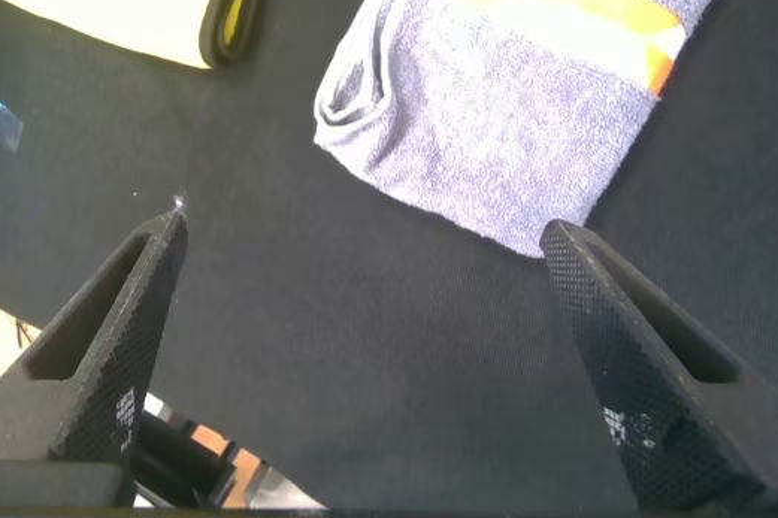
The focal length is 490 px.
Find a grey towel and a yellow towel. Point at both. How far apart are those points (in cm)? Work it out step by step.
Grey towel: at (484, 106), depth ~ 25.5 cm
Yellow towel: at (178, 20), depth ~ 29.8 cm
Difference in the image plane ~ 18.8 cm
Depth difference = 29.8 - 25.5 = 4.3 cm
Distance = sqrt(difference in the image plane**2 + depth difference**2) = sqrt(18.8**2 + 4.3**2) = 19.3 cm
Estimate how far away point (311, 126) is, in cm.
32.0
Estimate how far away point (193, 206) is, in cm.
34.8
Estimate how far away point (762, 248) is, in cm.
27.8
